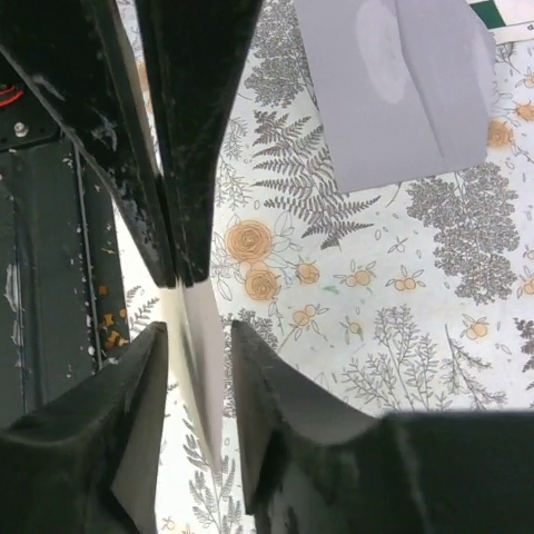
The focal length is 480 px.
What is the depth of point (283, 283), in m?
0.398
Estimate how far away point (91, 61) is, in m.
0.073
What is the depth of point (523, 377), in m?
0.350
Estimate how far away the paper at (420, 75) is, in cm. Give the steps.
Real size ≈ 15.7 cm
Edge pixels: (316, 97), (493, 61)
Size in the image = √((493 - 316)² + (97 - 61)²) = 181 px
Depth = focal length · real size / size in the image = 480 · 15.7 / 181 = 41.6 cm
